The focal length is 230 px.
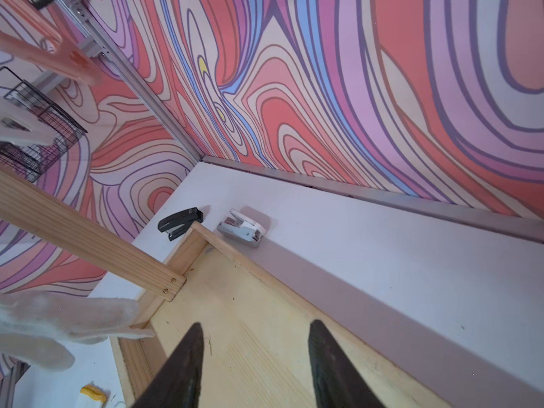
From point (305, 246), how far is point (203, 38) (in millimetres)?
369

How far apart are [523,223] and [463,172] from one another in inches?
3.06

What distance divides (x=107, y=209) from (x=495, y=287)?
81.1cm

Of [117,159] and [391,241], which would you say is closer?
[391,241]

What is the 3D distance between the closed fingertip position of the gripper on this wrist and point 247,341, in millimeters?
260

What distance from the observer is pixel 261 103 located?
41.4cm

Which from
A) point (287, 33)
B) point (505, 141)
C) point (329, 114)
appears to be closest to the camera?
point (505, 141)

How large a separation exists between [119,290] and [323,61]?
2.047 feet

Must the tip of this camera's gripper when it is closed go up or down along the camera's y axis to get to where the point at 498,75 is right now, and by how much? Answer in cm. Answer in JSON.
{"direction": "up", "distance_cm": 15.1}

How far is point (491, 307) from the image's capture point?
0.773ft

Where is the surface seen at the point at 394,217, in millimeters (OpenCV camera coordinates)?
(171, 18, 334)

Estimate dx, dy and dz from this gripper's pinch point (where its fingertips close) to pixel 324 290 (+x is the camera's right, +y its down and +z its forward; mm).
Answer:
(75, 60, 222)

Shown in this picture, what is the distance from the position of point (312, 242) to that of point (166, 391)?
0.321 metres

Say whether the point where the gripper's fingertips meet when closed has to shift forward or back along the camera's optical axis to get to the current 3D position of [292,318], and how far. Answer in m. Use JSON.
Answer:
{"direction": "forward", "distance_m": 0.212}

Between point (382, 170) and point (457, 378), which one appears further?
point (382, 170)

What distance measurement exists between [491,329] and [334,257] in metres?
0.165

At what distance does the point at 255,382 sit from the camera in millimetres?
284

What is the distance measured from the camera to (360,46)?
250 millimetres

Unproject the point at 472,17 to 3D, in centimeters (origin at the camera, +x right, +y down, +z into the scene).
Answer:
(15.6, -13.6, 18.8)

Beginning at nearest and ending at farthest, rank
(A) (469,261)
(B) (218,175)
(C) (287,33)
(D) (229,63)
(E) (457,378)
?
(E) (457,378) → (A) (469,261) → (C) (287,33) → (D) (229,63) → (B) (218,175)

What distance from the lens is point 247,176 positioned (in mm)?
566

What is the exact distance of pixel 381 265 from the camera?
30.4 centimetres

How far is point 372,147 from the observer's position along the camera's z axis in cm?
33.9

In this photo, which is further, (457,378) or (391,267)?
(391,267)

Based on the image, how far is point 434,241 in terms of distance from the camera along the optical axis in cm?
29.4

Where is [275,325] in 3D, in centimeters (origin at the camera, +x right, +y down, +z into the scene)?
(0.3, 15.5, 31.2)

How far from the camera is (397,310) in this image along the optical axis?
266 millimetres
